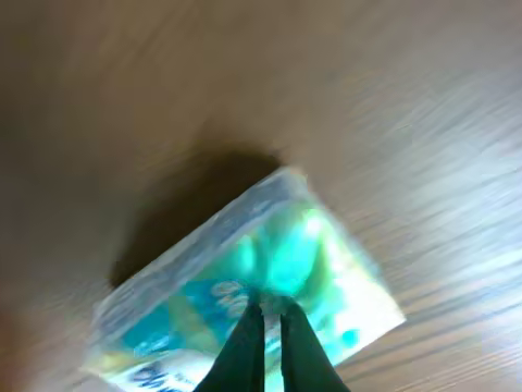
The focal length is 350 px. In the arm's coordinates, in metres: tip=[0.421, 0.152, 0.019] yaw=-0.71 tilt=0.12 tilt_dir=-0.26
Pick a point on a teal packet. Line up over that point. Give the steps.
Teal packet: pixel (271, 252)
Spot straight below the gripper: (268, 321)
Gap right in the image ≈ 0.001 m
Gap up in the image ≈ 0.019 m
Image right, in the arm's axes = (cos(yaw), sin(yaw)) = (cos(-0.71), sin(-0.71)) = (0.758, -0.652)
Image up, in the arm's axes = (-sin(yaw), cos(yaw)) = (0.652, 0.758)
Move = gap right × image right + gap up × image up = 0.001 × (0.758, -0.652) + 0.019 × (0.652, 0.758) = (0.013, 0.014) m
Goal = tip + move = (0.421, 0.152) + (0.013, 0.014) = (0.434, 0.166) m
Length of the move = √(0.013² + 0.014²) = 0.019 m
Lined up already (within 0.02 m)? 0.019 < 0.02, so yes
